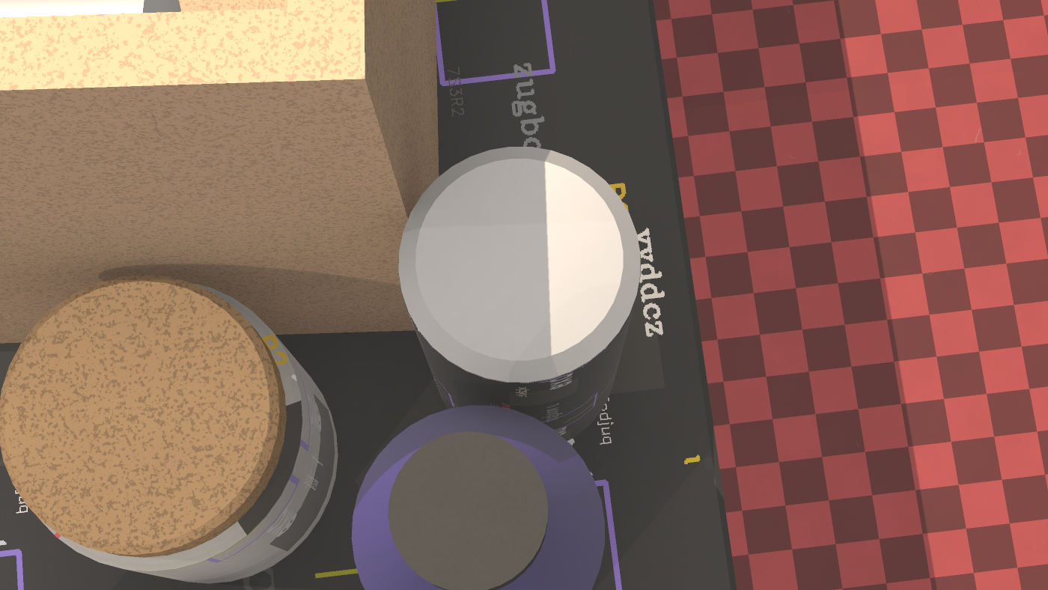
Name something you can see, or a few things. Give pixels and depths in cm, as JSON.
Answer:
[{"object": "jar", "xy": [167, 431], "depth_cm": 38.8}, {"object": "bottle", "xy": [478, 508], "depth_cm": 31.2}]

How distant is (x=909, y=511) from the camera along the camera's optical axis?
1311 millimetres

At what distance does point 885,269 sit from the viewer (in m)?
1.35

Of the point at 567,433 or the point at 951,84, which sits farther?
the point at 951,84

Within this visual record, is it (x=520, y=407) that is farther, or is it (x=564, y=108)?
(x=564, y=108)

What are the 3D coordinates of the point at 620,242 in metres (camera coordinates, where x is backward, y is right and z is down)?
(-0.360, 0.021, -0.011)

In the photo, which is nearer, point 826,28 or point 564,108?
point 564,108

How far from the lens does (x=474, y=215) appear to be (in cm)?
36.1

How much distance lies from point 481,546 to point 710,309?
1050mm

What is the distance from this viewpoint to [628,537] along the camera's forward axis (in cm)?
47.9

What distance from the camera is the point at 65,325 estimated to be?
0.39 metres

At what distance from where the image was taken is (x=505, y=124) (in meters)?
0.51

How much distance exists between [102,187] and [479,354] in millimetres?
85

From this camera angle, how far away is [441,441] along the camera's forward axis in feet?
1.03

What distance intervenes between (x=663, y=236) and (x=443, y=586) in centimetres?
21.0

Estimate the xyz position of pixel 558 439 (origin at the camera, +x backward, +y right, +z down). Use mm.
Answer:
(-363, 8, 32)

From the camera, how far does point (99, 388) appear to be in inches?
15.35

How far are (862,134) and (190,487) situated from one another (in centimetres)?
107.0
